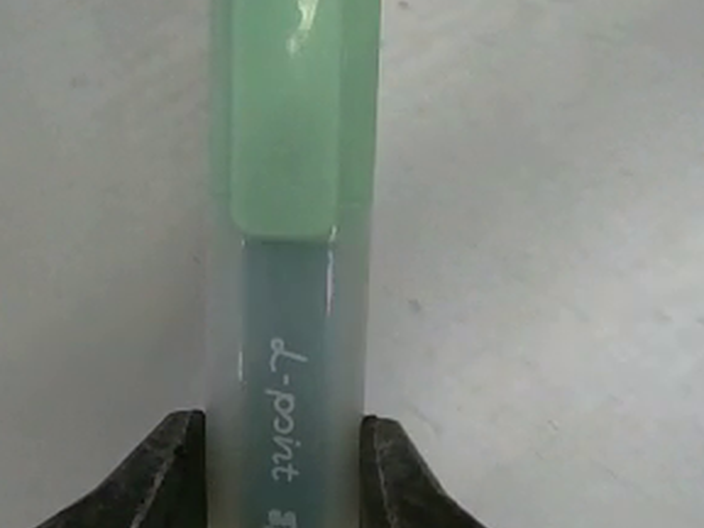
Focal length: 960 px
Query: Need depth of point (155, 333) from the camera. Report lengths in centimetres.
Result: 19.1 centimetres.
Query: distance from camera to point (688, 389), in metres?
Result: 0.195 metres.
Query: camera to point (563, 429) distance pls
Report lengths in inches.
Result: 7.7 inches.
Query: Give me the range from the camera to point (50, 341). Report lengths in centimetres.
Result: 19.1 centimetres.
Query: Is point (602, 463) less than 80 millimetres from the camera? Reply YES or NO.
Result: NO.
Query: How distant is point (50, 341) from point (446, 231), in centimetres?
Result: 8.2 centimetres.
